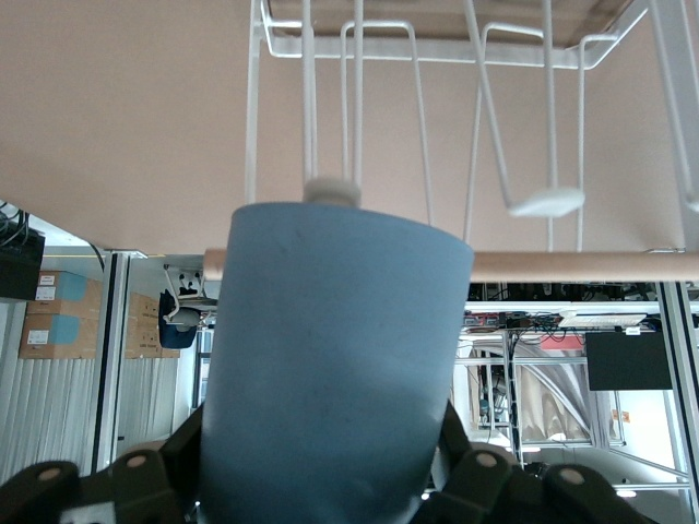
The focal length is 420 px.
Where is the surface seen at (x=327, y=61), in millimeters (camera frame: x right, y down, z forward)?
(-19, -150, 308)

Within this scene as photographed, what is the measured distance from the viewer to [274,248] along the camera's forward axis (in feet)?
0.341

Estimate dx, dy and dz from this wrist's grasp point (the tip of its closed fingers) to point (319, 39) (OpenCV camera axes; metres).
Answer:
(-0.012, -0.214, 0.117)

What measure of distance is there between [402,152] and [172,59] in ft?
0.771

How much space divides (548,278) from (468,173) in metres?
0.338

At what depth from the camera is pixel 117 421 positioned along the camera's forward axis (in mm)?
801

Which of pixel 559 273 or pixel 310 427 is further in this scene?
pixel 559 273

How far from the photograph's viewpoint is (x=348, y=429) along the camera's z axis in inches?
4.14

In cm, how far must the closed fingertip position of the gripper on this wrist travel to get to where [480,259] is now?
9.6

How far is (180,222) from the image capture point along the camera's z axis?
66.7 centimetres

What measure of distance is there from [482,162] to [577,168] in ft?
0.386

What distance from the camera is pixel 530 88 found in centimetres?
34.2

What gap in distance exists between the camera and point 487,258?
0.612 ft

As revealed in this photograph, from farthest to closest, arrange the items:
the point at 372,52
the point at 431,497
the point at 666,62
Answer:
the point at 372,52
the point at 666,62
the point at 431,497

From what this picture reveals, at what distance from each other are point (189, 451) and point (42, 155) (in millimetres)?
463

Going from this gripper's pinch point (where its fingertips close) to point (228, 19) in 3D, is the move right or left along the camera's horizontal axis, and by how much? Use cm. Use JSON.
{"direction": "left", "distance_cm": 6.9}

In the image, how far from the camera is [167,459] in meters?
0.114

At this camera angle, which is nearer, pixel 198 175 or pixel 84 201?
pixel 198 175

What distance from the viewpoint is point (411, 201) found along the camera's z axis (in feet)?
1.939

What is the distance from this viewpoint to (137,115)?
0.373 m

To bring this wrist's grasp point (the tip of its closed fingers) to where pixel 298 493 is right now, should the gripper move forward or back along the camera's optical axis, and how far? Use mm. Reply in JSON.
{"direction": "back", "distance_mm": 60}

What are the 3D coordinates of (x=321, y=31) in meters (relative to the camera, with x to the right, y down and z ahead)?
(-0.020, -0.154, 0.275)

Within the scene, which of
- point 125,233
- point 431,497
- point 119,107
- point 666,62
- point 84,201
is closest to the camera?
point 431,497

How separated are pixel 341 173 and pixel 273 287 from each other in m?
0.399

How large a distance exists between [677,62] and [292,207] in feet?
0.602

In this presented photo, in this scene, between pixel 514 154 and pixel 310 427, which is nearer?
pixel 310 427

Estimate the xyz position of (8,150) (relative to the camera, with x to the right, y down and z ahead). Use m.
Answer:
(-0.357, -0.121, 0.435)
